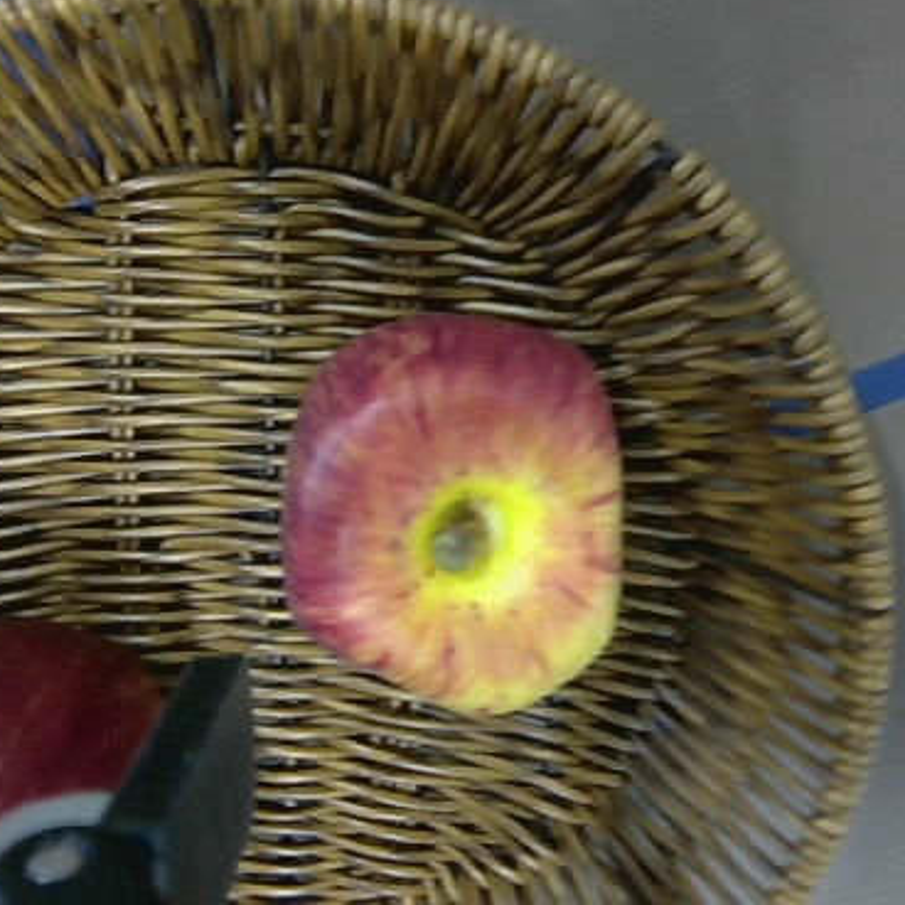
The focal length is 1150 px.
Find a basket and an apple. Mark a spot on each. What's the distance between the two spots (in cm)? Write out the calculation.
Basket: at (23, 291), depth ≈ 25.5 cm
Apple: at (456, 456), depth ≈ 20.2 cm
Offset across the image ≈ 10.3 cm
Depth offset = 25.5 - 20.2 = 5.3 cm
Straight-line distance = sqrt(offset across the image^2 + depth offset^2) = sqrt(10.3^2 + 5.3^2) = 11.6 cm
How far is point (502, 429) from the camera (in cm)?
20.3
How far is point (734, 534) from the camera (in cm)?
26.1
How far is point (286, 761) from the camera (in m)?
0.281
